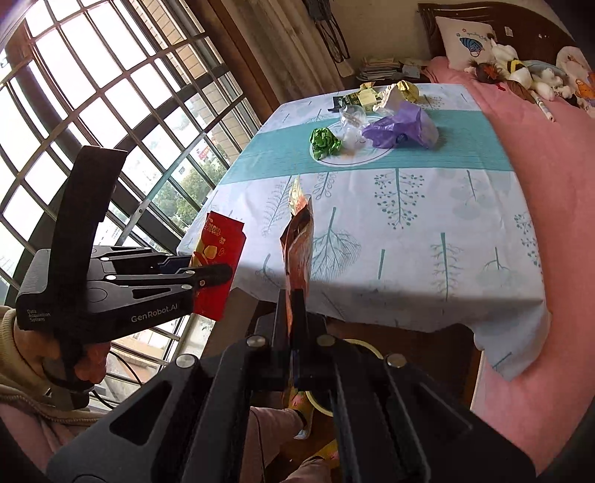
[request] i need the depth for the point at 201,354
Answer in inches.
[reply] Approximately 26.8 inches.
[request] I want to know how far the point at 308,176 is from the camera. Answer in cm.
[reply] Its depth is about 45.6 centimeters.
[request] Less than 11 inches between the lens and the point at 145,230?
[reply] nope
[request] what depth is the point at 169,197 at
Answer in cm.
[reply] About 75.9 centimeters from the camera.
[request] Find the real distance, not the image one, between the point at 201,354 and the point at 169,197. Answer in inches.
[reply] 22.9 inches or so.
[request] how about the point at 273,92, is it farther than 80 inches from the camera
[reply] nope
